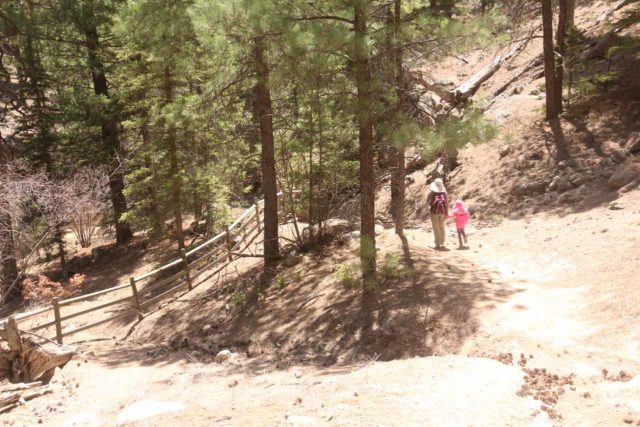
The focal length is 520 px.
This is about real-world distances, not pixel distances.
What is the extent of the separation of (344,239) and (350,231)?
0.43 m

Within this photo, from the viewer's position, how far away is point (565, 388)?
520 centimetres

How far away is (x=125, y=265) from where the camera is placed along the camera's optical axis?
66.0 feet

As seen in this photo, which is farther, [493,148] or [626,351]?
[493,148]

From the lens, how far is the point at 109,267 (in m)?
20.3

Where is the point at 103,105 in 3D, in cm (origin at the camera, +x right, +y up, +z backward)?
(-788, 393, -1895)

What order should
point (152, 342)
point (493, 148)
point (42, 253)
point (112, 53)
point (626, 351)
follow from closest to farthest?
point (626, 351)
point (152, 342)
point (493, 148)
point (112, 53)
point (42, 253)

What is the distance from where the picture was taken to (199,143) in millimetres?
16359

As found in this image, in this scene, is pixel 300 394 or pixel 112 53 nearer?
pixel 300 394

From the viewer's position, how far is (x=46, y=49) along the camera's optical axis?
72.8 ft

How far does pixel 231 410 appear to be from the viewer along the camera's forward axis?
5.82 metres

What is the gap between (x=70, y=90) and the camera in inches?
866

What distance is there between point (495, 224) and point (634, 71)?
6786 mm

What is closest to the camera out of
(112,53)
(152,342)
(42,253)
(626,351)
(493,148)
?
(626,351)

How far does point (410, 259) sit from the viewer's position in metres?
10.5

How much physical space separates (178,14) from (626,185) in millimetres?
10331

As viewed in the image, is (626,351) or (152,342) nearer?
(626,351)

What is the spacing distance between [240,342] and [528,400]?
238 inches

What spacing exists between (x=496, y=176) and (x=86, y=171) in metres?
12.5

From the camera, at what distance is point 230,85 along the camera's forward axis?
10352mm

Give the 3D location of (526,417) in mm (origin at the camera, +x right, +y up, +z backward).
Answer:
(1808, -1786, -4559)

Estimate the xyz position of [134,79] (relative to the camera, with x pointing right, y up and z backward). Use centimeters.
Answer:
(-556, 402, -1561)

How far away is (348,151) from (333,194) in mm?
1273
